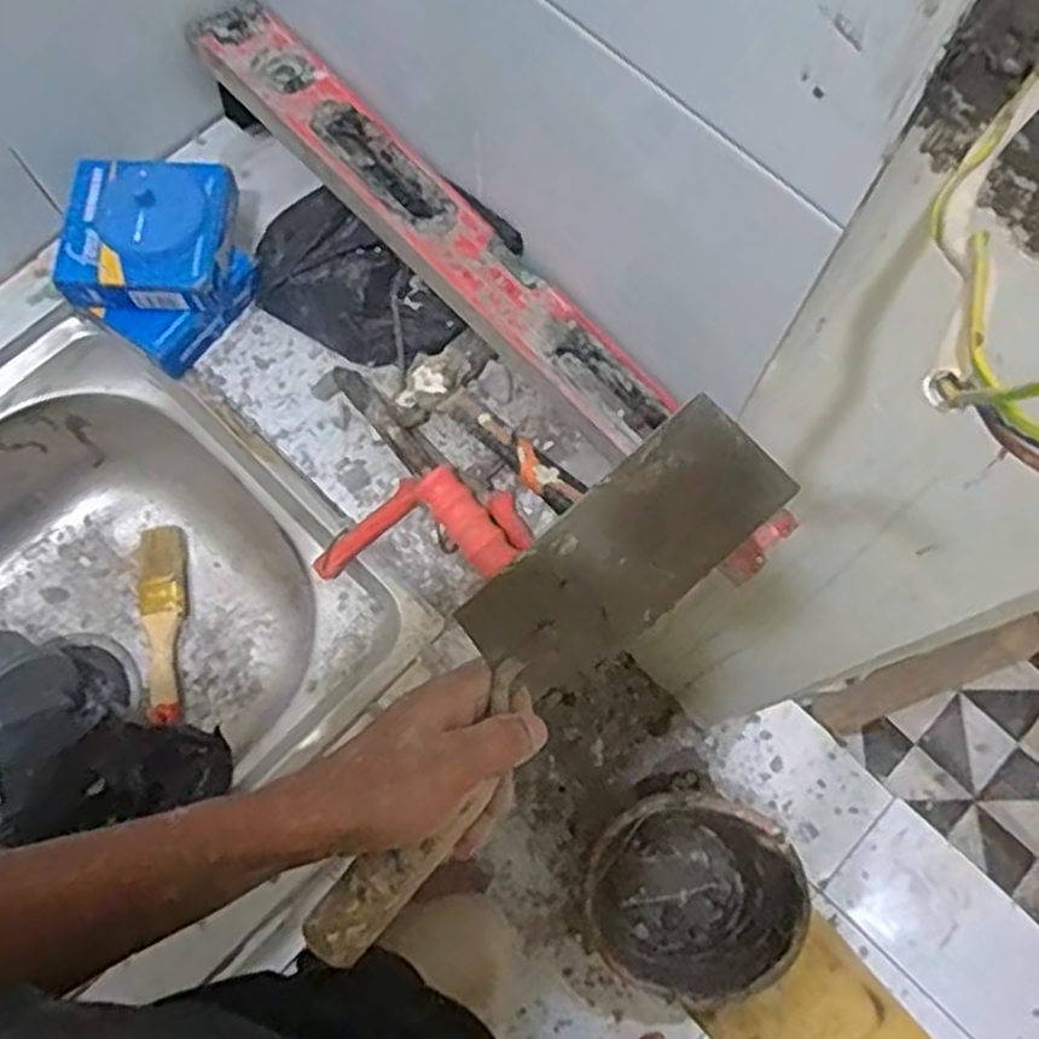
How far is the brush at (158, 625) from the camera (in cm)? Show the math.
Edge pixels: (162, 526), (161, 724)
Real size across the view ≈ 16.6 cm
Size in pixels = √((162 - 161)² + (724 - 526)²) = 198 px
Focal length ≈ 890 px
Distance from the camera = focal length × real size / size in pixels = 890 × 16.6 / 198 = 74.6 cm
